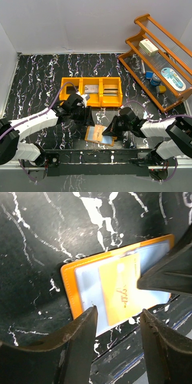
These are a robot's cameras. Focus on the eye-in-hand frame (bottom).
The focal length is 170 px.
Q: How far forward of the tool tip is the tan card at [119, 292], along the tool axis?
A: 5.3 centimeters
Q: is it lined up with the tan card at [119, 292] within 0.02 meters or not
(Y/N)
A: N
